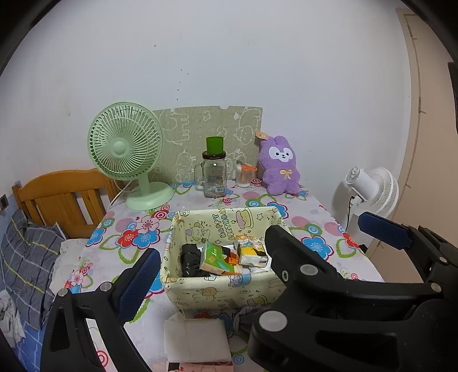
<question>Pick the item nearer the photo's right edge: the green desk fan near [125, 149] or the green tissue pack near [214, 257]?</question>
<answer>The green tissue pack.</answer>
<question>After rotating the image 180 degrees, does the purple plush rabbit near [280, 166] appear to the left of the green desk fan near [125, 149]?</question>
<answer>Yes.</answer>
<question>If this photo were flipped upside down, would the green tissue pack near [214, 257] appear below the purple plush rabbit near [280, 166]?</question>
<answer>No.</answer>
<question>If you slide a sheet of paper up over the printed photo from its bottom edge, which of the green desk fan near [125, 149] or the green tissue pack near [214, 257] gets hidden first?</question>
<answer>The green tissue pack.</answer>
